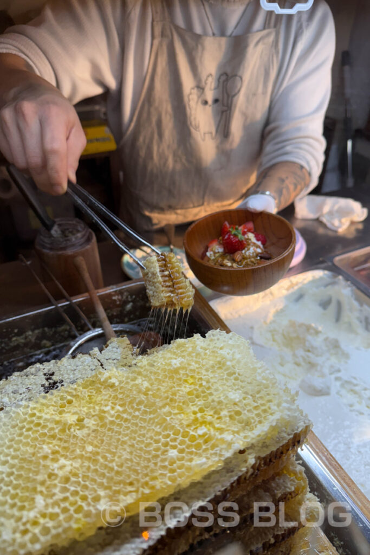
distance from camera to the wooden bowl at [240, 276]? In millimeters, please.
The z-distance from the camera to the wooden bowl at [240, 276] is 593 millimetres.

How wide is the wooden bowl at [240, 276] from the gripper's point of view? In millimeters, please.
The wooden bowl at [240, 276] is approximately 148 millimetres in width.

